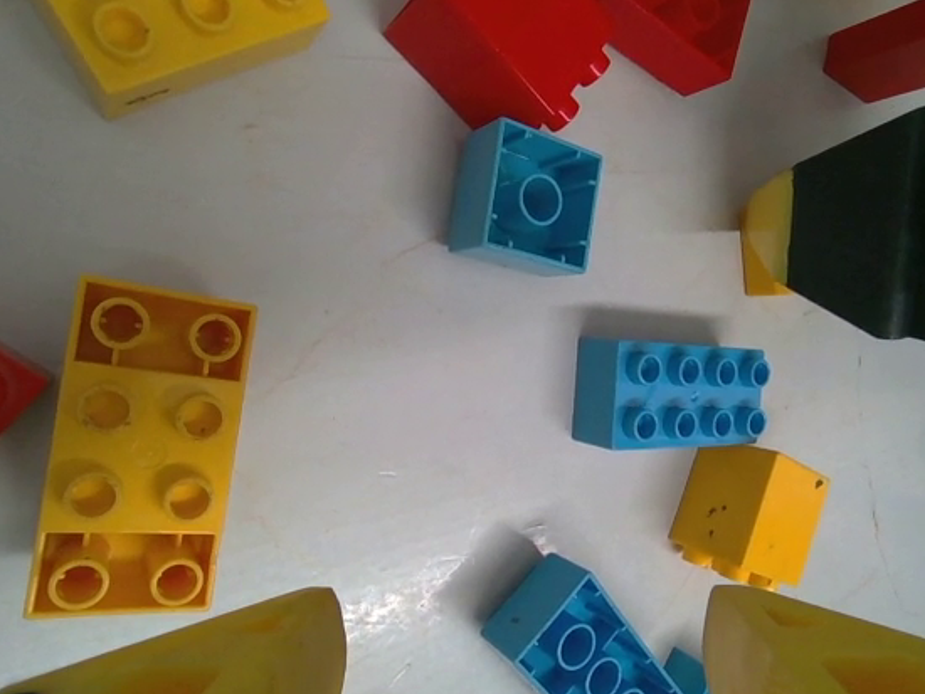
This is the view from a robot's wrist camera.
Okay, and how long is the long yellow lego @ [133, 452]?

6.2cm.

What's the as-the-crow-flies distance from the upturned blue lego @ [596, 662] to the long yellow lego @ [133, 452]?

13.2cm.

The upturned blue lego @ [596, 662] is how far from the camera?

18.6cm.

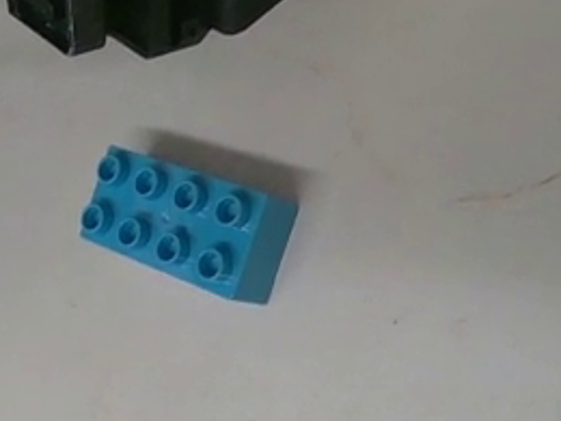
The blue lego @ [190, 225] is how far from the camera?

25.1cm.

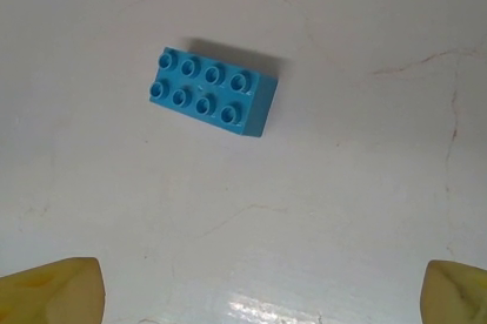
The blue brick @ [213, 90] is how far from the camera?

23.3cm.

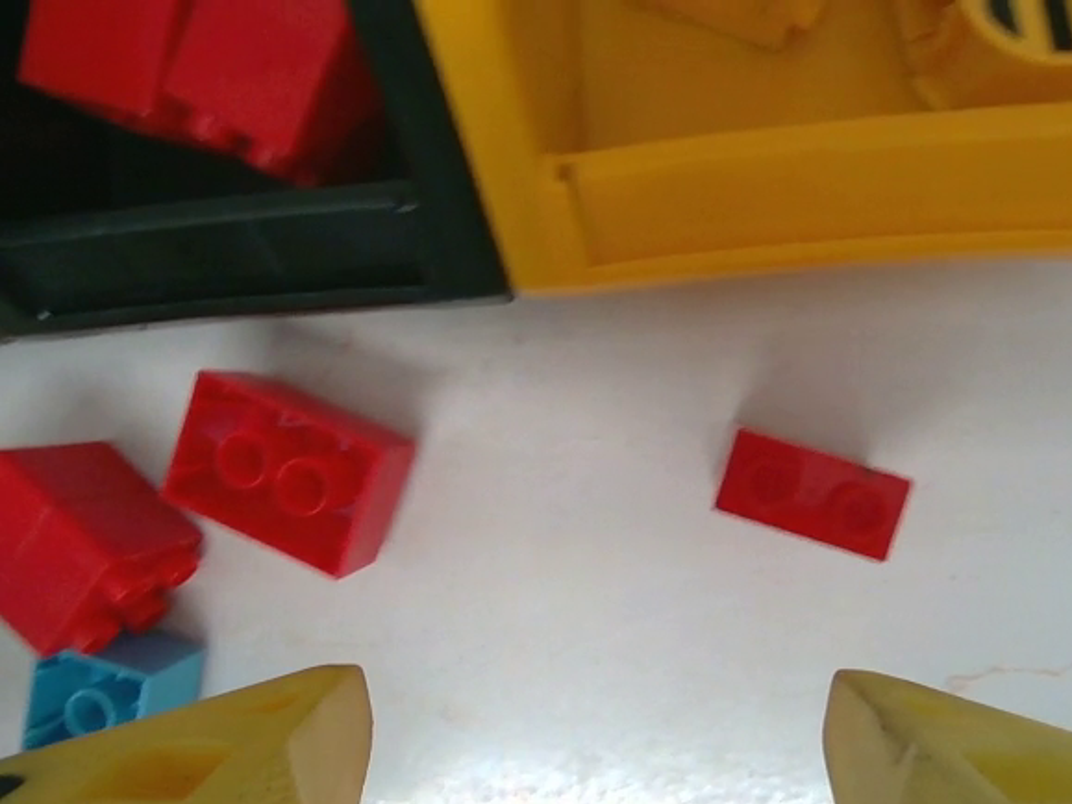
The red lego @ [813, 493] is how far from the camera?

12.7cm.

